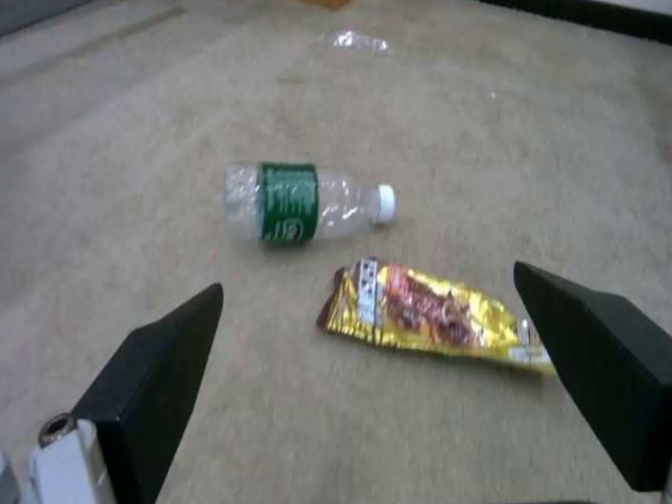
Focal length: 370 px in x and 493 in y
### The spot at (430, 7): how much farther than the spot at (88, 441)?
88.8 cm

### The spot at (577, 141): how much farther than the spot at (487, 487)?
31.3 cm

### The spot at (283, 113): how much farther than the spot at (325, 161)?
7.7 cm

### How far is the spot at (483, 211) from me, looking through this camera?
44.5 cm

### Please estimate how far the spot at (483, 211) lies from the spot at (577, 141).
25.2 cm

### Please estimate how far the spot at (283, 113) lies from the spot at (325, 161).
12.4 cm

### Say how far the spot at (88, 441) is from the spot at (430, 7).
106.8 cm

